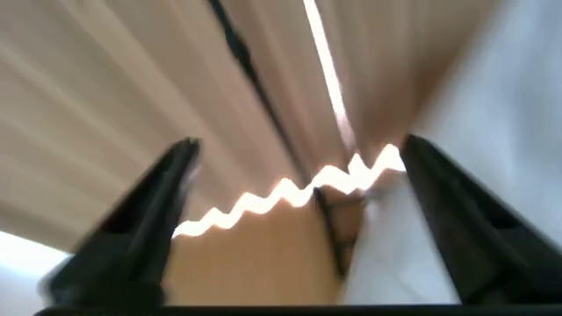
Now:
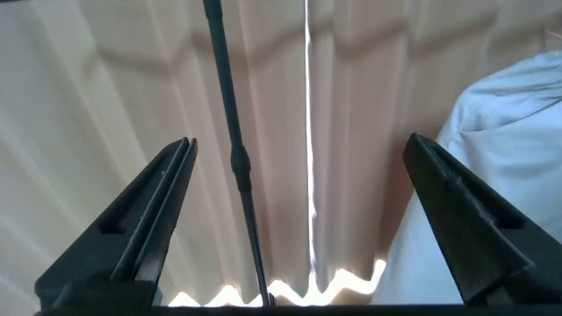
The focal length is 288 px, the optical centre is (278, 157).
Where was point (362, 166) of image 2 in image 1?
[376, 29]
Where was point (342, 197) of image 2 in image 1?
[362, 71]
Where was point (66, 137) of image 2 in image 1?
[90, 72]
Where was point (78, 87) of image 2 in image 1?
[76, 18]
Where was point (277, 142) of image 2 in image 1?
[278, 25]
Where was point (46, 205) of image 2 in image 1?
[104, 138]
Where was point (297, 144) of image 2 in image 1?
[298, 21]
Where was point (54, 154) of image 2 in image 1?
[88, 90]
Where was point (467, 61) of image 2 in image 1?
out of view
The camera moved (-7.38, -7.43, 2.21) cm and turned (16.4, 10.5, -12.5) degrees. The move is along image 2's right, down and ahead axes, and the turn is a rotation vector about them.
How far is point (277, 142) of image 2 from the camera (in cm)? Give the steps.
In image 1: (278, 25)
Lens distortion: small
Without the rotation = (278, 25) rotated by (-16.4, -10.5, 12.5) degrees = (245, 112)
Shift in x = 245 − 277 = -32 px
Pixels from centre = 245 − 278 = -33 px
Depth = (focal length × move right − pixels from centre × move ahead) ÷ shift = (288 × (-7.38) − (-33) × 2.21) ÷ (-32) = (-2125.44 − (-72.93)) ÷ (-32) = -2052.51 ÷ (-32) = 64.1 cm
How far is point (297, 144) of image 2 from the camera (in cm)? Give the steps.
In image 1: (298, 21)
Lens distortion: small
Without the rotation = (298, 21) rotated by (-16.4, -10.5, 12.5) degrees = (264, 113)
Shift in x = 264 − 297 = -33 px
Pixels from centre = 264 − 278 = -14 px
Depth = (focal length × move right − pixels from centre × move ahead) ÷ shift = (288 × (-7.38) − (-14) × 2.21) ÷ (-33) = (-2125.44 − (-30.94)) ÷ (-33) = -2094.5 ÷ (-33) = 63.5 cm
